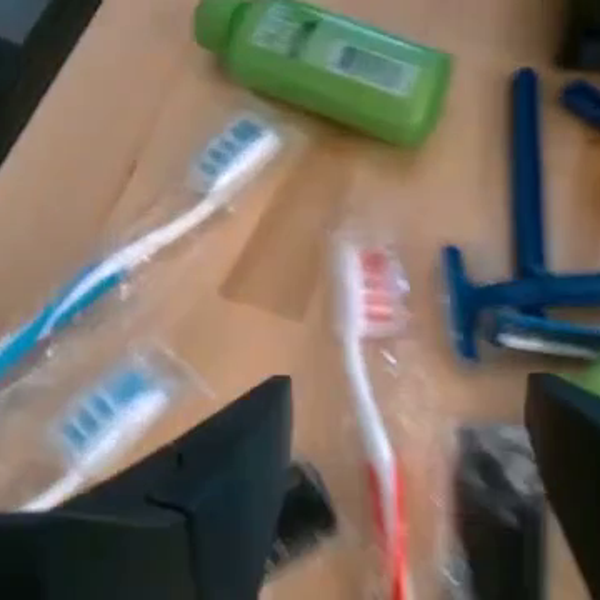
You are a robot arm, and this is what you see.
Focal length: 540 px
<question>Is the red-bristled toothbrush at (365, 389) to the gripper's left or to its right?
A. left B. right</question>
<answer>A.</answer>
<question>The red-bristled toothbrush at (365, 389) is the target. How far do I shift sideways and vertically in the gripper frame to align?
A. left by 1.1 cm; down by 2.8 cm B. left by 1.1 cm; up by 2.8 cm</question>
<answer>A.</answer>
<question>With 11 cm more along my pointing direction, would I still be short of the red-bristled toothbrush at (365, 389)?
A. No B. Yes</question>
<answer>A.</answer>
